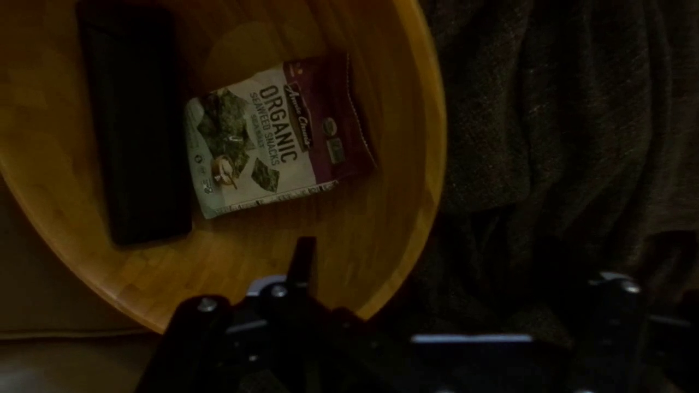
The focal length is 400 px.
- black case pixel: [134, 131]
- seaweed packet position in the image: [278, 138]
- estimated 3D distance, the spot at [104, 266] to the spot at [390, 184]: 7.7 in.
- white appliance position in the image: No white appliance in view.
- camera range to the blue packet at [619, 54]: Not in the image.
- the spot at [527, 337] → the spot at [436, 284] length: 10.6 in.
